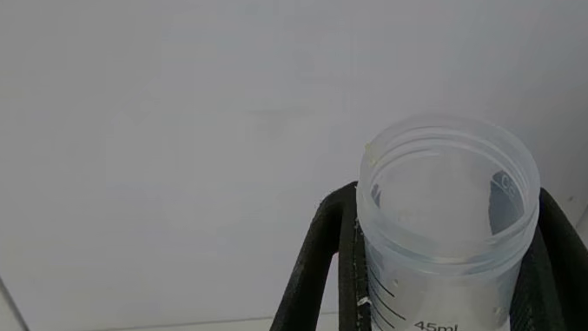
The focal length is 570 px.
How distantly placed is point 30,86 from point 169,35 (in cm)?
7.1

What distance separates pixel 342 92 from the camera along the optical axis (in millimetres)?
306

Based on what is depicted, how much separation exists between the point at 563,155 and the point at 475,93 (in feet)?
0.30

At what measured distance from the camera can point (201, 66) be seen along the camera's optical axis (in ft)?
0.95

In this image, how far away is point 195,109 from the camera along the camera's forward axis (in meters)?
0.31

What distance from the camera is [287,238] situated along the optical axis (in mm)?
381

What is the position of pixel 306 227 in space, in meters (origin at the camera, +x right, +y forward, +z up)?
(0.009, 0.375, -0.041)

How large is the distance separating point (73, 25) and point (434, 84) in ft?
0.58

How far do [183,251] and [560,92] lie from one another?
10.03 inches

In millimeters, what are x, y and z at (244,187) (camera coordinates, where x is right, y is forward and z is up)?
(-28, 346, -14)

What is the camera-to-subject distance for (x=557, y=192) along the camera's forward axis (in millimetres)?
375

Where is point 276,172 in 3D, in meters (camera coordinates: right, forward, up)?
(-0.009, 0.341, -0.005)

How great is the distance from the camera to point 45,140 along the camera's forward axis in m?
0.31

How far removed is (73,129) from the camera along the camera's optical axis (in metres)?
0.31

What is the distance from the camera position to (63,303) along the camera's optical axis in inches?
15.91

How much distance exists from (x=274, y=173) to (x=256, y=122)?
3.9cm

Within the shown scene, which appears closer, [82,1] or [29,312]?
[82,1]

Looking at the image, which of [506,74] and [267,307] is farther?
[267,307]

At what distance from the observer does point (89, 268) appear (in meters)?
0.38

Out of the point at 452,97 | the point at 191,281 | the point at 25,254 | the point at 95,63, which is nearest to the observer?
the point at 95,63

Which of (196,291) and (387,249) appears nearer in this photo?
(387,249)

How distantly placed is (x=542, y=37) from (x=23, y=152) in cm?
27.7

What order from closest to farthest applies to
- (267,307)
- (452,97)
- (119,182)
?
(452,97), (119,182), (267,307)
